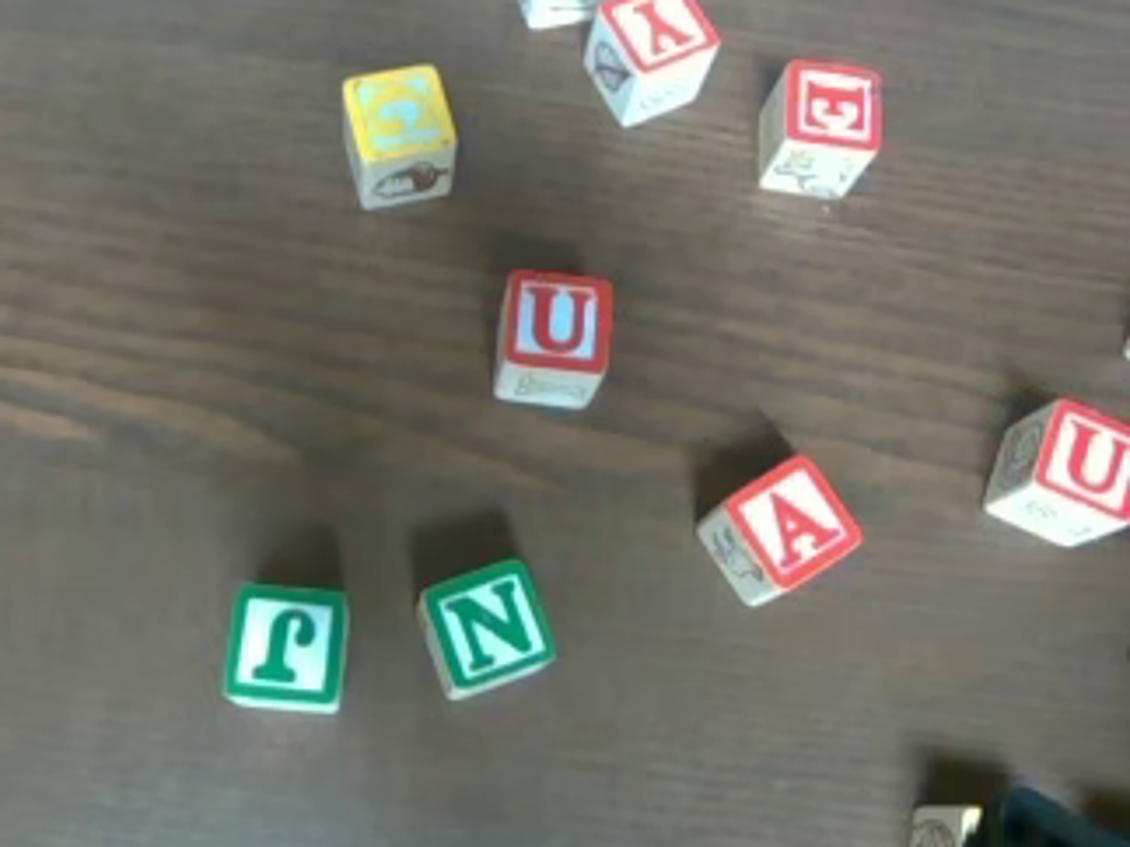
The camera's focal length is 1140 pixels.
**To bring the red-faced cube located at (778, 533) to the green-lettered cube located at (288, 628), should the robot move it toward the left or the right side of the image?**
left

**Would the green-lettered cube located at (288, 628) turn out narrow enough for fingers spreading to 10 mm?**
no

